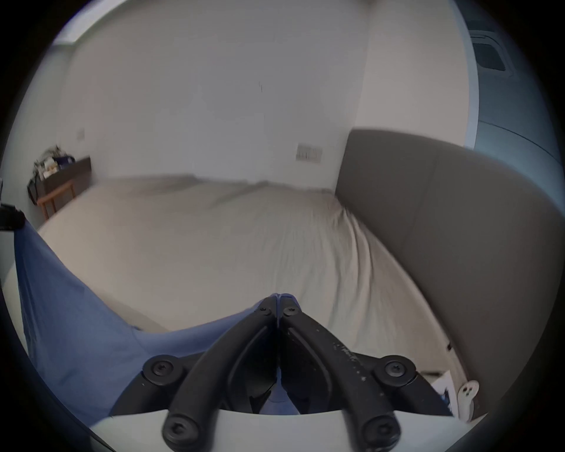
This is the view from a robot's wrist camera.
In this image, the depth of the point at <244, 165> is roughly 106 centimetres.
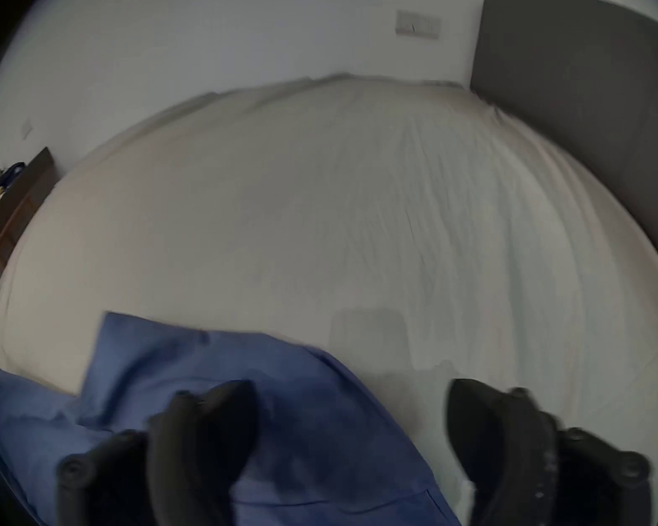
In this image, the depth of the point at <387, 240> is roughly 17 centimetres.
